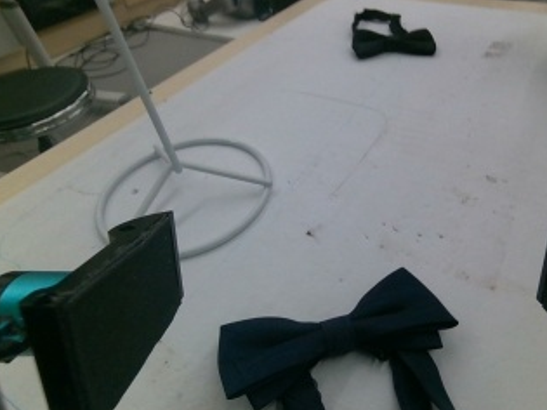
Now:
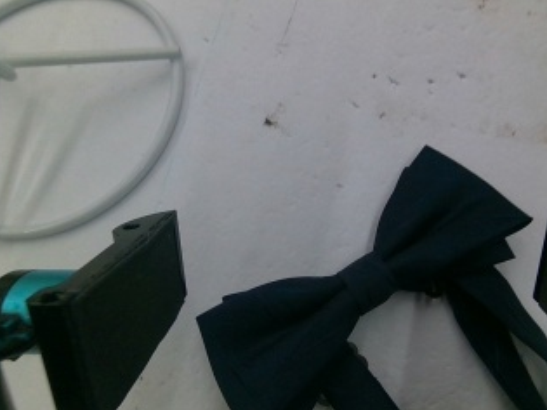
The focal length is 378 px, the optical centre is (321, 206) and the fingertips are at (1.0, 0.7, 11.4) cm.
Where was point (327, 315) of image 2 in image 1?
[303, 341]
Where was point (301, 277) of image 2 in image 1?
[296, 320]
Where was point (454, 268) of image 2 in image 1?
[398, 340]
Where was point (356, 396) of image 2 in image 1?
out of view
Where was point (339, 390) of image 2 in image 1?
[294, 402]
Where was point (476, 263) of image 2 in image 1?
[415, 342]
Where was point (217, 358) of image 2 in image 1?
[226, 351]
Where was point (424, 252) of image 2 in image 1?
[379, 321]
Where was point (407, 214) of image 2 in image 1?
[377, 298]
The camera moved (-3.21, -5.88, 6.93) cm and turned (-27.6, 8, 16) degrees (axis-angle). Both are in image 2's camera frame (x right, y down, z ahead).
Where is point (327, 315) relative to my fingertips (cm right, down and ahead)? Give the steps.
Same point in image 1: (303, 341)
Lens distortion: small
With the camera's turn undone = (303, 341) rotated by (27.6, -8, -16) degrees = (263, 163)
Disparity in y = 163 - 315 = -152 px
Pixels from centre = 163 - 206 = -43 px
Depth = (focal length * move down - pixels from centre * move ahead) / disparity = (378 * (-5.88) - (-43) * 6.93) / (-152) = (-2222.64 - (-297.99)) / (-152) = -1924.65 / (-152) = 12.7 cm
Right of the camera = (x - centre x) * depth / focal length = (327 - 321) * 12.7 / 378 = 0.2 cm
Down from the camera = (y - centre y) * depth / focal length = (315 - 206) * 12.7 / 378 = 3.7 cm
From the fingertips = (right, down, depth) - fingertips = (0.2, 3.7, 12.7) - (1.0, 0.7, 11.4) = (-0.8, 3.0, 1.3) cm
If I closed now, would that point be between the fingertips? no
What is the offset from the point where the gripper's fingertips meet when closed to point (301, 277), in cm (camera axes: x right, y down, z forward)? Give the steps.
Same point in image 1: (296, 320)
Lens distortion: small
With the camera's turn undone = (296, 320) rotated by (27.6, -8, -16) degrees = (250, 146)
Disparity in y = 146 - 277 = -131 px
Pixels from centre = 146 - 206 = -60 px
Depth = (focal length * move down - pixels from centre * move ahead) / disparity = (378 * (-5.88) - (-60) * 6.93) / (-131) = (-2222.64 - (-415.8)) / (-131) = -1806.84 / (-131) = 13.8 cm
Right of the camera = (x - centre x) * depth / focal length = (301 - 321) * 13.8 / 378 = -0.7 cm
Down from the camera = (y - centre y) * depth / focal length = (277 - 206) * 13.8 / 378 = 2.6 cm
From the fingertips = (right, down, depth) - fingertips = (-0.7, 2.6, 13.8) - (1.0, 0.7, 11.4) = (-1.7, 1.9, 2.4) cm
If I closed now, would that point be between the fingertips? no
